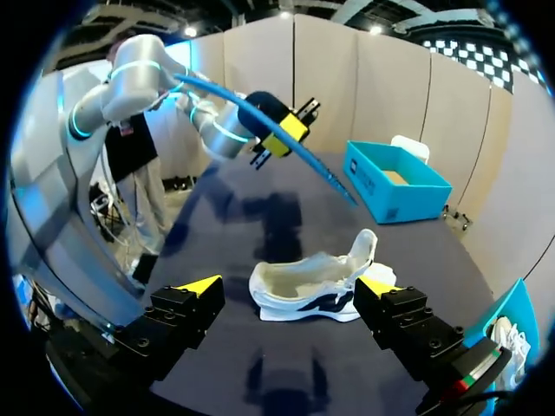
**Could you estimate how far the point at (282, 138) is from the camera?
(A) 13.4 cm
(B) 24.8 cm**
A

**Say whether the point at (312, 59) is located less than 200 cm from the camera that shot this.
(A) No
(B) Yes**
B

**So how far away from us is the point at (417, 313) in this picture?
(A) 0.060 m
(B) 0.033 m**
A

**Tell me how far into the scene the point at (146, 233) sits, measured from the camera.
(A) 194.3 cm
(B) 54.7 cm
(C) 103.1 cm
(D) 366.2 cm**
C

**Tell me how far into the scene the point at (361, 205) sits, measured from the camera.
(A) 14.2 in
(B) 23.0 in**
B

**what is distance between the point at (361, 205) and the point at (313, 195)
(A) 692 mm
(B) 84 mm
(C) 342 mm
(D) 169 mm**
D

